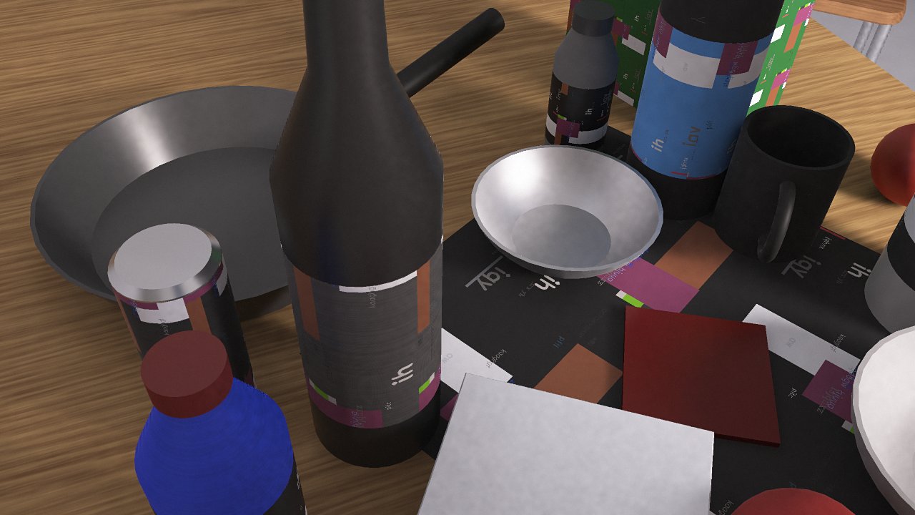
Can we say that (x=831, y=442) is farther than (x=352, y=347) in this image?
Yes

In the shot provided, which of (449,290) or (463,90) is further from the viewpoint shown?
(463,90)

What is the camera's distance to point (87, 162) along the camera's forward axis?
23.49 inches

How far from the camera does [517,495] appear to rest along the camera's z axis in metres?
0.40

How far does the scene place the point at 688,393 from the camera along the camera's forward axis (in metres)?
0.49

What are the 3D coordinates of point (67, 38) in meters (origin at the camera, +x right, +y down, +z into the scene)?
(-0.378, -0.212, 0.780)

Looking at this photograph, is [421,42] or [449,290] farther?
[421,42]

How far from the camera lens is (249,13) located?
32.45 inches

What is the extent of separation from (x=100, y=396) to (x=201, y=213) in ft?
0.54

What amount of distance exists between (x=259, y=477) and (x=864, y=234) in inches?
19.46

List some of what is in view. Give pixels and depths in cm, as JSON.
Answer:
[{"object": "bowl", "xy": [566, 210], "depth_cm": 61.1}, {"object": "tile", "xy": [700, 374], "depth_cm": 50.3}]

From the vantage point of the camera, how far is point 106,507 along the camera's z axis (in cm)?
43.6

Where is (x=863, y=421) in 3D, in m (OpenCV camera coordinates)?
(0.231, 0.093, 0.458)

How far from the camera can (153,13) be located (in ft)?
2.69

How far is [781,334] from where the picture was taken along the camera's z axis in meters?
0.53

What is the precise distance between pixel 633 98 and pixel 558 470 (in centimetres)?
40.9

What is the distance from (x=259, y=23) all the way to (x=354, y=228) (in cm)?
55.6

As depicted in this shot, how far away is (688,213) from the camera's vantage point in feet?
1.99
